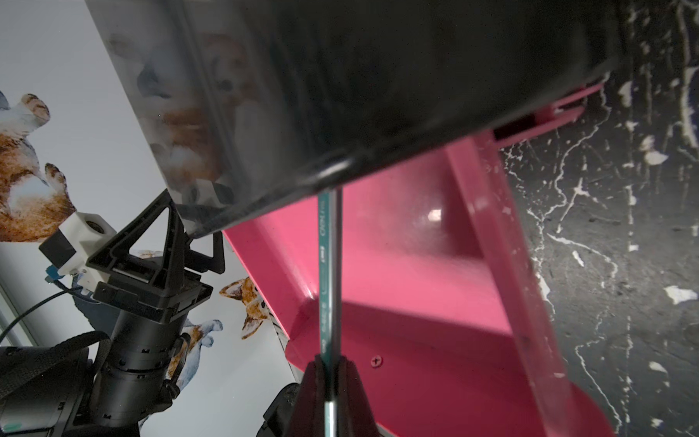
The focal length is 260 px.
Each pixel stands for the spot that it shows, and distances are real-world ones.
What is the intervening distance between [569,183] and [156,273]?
0.30 m

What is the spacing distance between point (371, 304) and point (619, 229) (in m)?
0.15

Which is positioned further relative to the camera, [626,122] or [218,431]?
[218,431]

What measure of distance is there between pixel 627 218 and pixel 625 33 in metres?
0.09

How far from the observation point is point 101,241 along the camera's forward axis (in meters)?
0.21

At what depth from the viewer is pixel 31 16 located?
41.5 cm

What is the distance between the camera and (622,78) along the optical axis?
0.15m

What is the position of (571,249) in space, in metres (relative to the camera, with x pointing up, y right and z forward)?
(-0.020, 0.149, 0.185)

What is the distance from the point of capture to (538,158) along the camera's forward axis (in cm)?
18.1

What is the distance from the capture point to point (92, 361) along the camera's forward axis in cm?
22.2

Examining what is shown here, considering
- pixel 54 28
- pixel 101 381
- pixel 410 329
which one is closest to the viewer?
pixel 410 329

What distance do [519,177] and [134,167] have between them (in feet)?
2.15

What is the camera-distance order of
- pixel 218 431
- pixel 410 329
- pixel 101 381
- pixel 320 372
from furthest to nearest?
pixel 218 431 → pixel 101 381 → pixel 410 329 → pixel 320 372

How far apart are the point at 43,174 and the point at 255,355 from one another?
0.57 m

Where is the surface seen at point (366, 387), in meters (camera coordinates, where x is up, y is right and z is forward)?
(-0.080, 0.008, 0.131)

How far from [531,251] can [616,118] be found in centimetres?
8.9

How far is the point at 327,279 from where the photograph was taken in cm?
7.8

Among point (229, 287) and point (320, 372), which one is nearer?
point (320, 372)

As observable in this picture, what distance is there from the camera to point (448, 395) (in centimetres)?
11.1

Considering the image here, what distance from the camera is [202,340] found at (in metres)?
0.59

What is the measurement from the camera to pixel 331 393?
77 millimetres

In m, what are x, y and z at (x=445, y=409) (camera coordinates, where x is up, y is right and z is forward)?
(-0.073, 0.039, 0.107)

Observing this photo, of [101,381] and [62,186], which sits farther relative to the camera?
[62,186]
